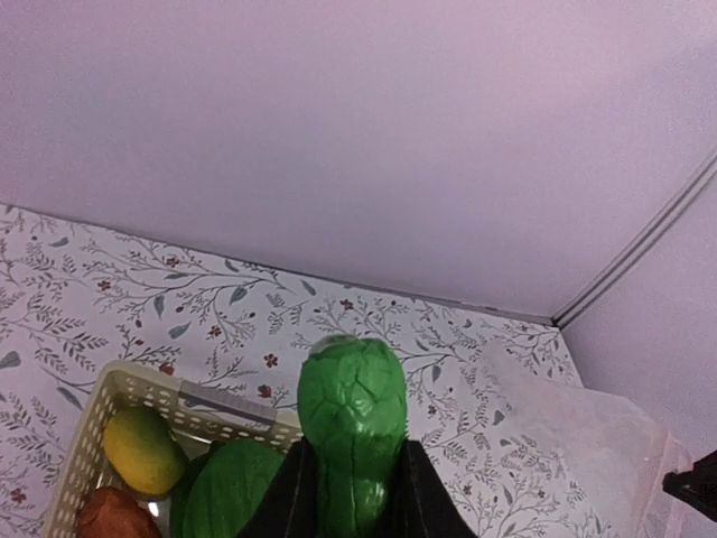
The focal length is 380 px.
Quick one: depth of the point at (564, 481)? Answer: Depth: 455 mm.
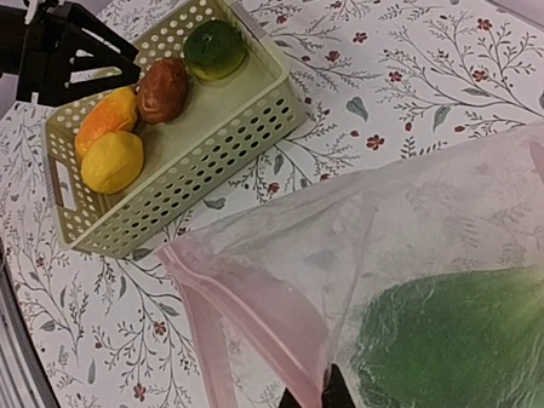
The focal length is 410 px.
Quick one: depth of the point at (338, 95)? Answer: Depth: 425 mm.
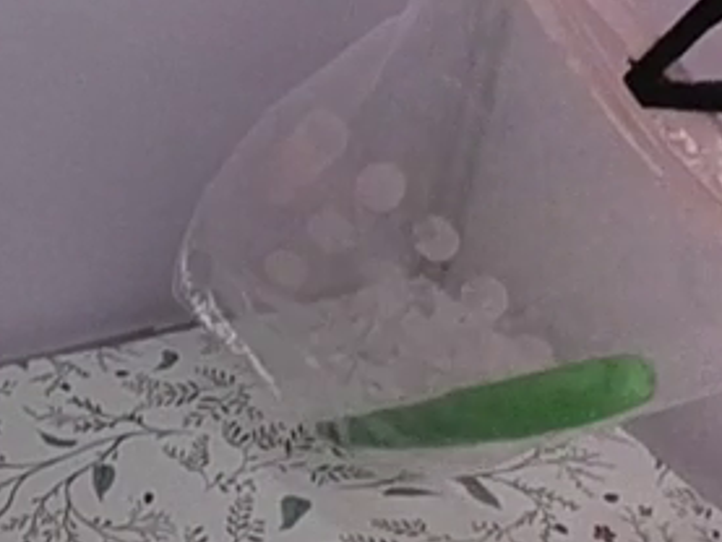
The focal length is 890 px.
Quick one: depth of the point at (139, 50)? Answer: Depth: 568 mm.
